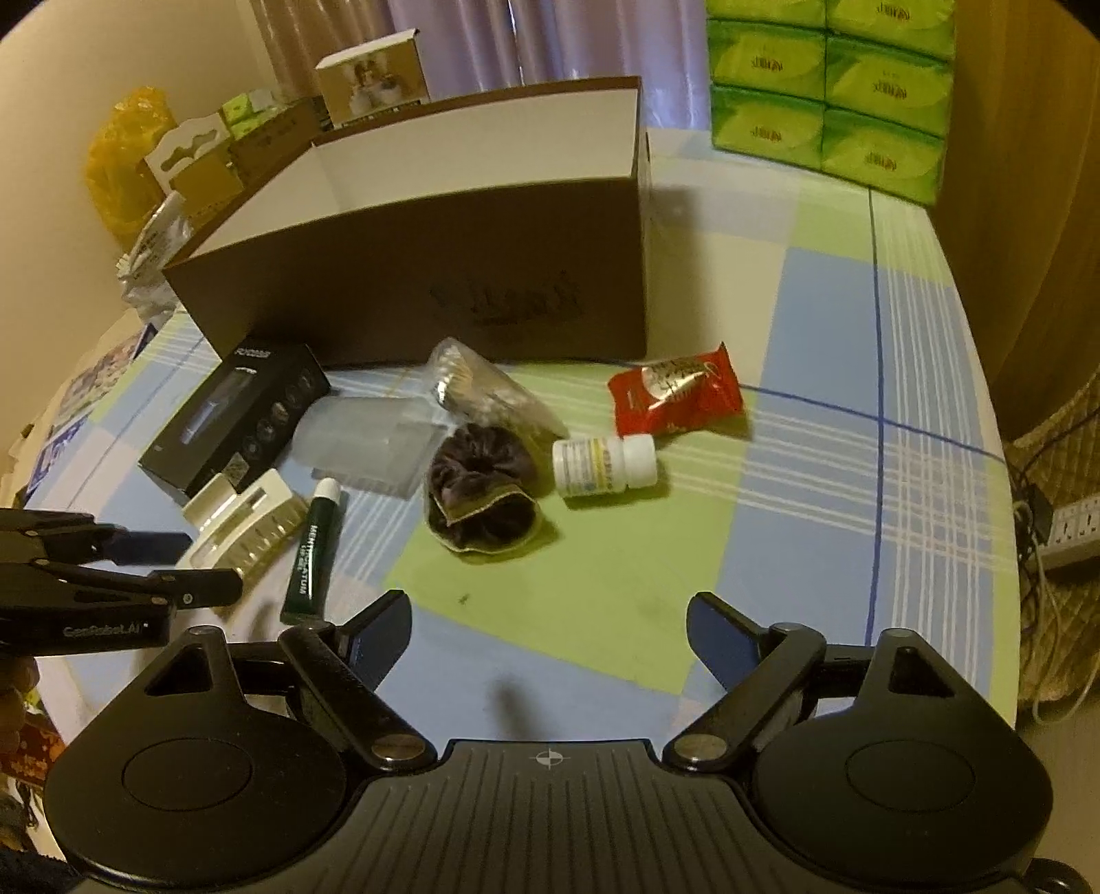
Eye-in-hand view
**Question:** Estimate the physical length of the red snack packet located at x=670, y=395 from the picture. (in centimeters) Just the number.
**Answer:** 6.7

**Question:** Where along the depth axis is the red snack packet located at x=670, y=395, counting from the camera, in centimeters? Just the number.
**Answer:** 25.1

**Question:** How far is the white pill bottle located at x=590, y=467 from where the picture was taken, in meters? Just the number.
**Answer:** 0.233

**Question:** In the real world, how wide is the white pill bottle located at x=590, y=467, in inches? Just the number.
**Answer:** 1.0

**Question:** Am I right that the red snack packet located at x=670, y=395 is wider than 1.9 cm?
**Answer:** Yep

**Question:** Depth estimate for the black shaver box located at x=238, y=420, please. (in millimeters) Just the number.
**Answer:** 269

